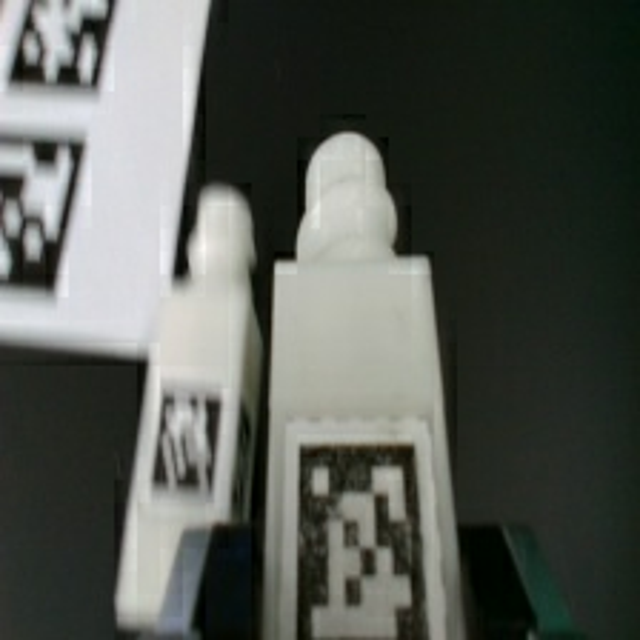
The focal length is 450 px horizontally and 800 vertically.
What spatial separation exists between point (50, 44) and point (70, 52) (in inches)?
0.43

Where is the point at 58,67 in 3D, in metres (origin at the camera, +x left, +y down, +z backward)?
(0.123, -0.065, -0.210)

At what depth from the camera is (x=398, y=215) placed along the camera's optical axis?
186 millimetres

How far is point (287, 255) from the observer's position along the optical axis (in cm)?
18.4

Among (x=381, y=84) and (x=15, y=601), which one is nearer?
(x=15, y=601)

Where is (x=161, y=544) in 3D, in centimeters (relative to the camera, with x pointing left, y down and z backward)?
(4.8, 3.8, -13.2)

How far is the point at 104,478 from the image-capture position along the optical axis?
168mm

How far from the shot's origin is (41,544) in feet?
0.538

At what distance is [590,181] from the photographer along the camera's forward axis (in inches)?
7.34

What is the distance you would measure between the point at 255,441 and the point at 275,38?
0.108 meters

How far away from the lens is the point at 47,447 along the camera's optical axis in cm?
17.1

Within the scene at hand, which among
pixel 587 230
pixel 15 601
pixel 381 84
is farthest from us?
pixel 381 84

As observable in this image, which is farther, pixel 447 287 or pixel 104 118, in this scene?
pixel 104 118

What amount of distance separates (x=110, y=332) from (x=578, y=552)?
0.586 feet

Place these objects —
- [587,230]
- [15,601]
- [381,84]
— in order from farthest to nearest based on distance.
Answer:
[381,84]
[587,230]
[15,601]

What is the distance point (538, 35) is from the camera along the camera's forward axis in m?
0.205

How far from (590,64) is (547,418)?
0.097 meters

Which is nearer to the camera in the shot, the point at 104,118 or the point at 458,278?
the point at 458,278

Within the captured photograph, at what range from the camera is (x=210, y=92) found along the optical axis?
204mm

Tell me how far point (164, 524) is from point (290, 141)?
0.105 meters

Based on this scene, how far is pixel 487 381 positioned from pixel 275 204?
0.093 metres

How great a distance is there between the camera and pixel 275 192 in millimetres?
191

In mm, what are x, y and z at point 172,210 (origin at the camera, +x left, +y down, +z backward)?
(64, -25, -190)
